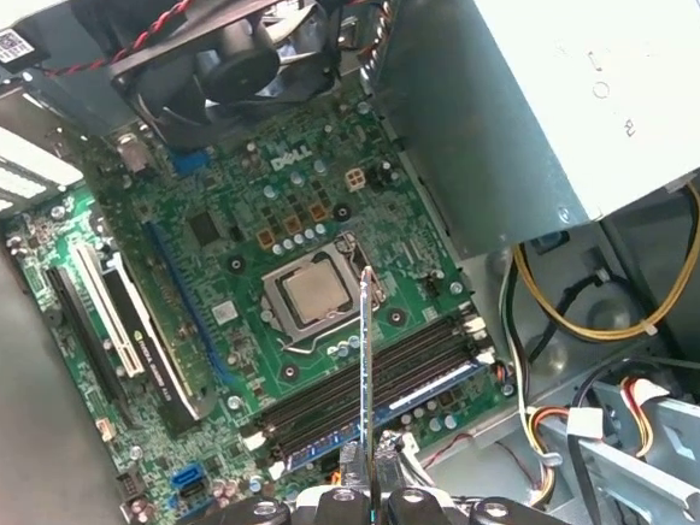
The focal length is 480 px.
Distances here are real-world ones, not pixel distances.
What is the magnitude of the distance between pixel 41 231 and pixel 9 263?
0.027 m

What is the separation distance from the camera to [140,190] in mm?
301

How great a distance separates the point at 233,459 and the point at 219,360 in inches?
2.43

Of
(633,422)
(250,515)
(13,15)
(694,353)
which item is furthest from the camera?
(694,353)

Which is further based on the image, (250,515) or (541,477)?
(541,477)

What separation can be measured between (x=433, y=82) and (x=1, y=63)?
0.179m

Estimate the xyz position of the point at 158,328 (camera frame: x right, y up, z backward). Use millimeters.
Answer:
(-91, -31, -223)

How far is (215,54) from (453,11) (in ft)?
0.318

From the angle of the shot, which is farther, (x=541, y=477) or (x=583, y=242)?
(x=583, y=242)

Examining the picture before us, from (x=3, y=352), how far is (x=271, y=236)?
0.158 metres

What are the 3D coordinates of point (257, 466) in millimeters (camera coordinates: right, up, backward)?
(-54, -119, -272)

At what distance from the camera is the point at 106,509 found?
0.257 metres

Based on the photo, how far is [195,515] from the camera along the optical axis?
0.278 metres

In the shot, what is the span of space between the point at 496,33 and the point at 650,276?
0.211 meters

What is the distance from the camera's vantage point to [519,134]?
0.619 ft

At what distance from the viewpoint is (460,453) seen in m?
0.313

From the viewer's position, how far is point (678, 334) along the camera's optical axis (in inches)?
11.99

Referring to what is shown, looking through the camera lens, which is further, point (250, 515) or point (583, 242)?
point (583, 242)

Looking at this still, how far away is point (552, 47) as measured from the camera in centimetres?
17.6

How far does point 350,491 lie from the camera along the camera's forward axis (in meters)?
0.113

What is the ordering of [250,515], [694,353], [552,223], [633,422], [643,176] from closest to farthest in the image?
[250,515]
[643,176]
[552,223]
[633,422]
[694,353]

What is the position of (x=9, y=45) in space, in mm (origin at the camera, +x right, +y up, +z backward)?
(-112, 72, -155)

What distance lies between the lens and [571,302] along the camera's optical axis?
325 mm
